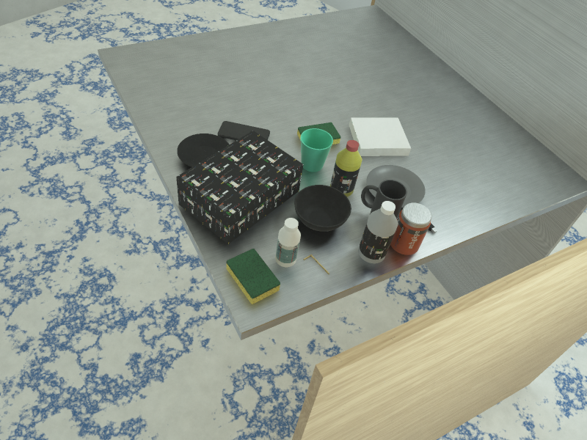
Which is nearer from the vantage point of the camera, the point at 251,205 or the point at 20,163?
the point at 251,205

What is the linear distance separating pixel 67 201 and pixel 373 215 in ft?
5.673

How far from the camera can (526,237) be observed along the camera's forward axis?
1.757 meters

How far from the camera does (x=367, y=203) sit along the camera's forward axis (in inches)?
50.82

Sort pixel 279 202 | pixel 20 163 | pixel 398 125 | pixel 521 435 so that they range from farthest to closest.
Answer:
pixel 20 163 → pixel 521 435 → pixel 398 125 → pixel 279 202

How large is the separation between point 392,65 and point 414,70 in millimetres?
81

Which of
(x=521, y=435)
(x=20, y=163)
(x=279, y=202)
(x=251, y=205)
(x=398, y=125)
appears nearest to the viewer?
(x=251, y=205)

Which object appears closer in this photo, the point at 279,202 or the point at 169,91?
the point at 279,202

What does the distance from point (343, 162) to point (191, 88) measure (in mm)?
610

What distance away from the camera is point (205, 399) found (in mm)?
1816

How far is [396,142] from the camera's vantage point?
146.7 centimetres

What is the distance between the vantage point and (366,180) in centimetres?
136.7

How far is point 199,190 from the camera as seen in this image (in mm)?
1167

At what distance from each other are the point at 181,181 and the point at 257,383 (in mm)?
989

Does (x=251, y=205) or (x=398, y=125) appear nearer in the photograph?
(x=251, y=205)

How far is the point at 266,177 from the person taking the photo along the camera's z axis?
3.999ft

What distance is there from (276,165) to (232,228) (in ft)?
0.662

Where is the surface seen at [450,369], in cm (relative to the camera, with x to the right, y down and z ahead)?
(31.6, 30.1, 102.4)

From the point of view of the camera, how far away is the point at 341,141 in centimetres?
149.1

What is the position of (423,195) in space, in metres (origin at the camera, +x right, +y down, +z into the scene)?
(0.345, -0.065, 1.352)

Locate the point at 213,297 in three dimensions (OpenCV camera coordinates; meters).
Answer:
(-0.329, 0.319, 2.097)

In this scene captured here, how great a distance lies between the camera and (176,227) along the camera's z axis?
7.599 feet

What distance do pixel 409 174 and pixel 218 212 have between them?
56.6cm
